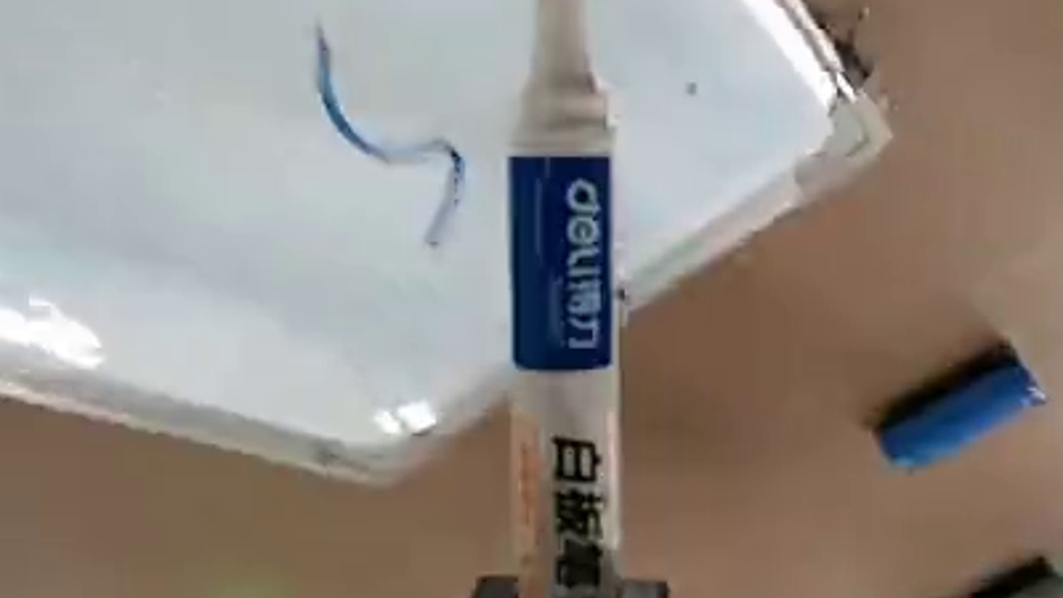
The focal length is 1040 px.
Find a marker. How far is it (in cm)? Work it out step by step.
Position in the image: (562, 139)
Opposite edges: (511, 412), (615, 411)
Apparent span = √((615 - 511)² + (412 - 411)²) = 104 px
Physical span ≈ 1.4 cm
Distance = focal length × physical span / apparent span = 1040 × 1.4 / 104 = 14.0 cm
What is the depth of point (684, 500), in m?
0.689
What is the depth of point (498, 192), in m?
0.385
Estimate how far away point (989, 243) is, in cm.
56.1
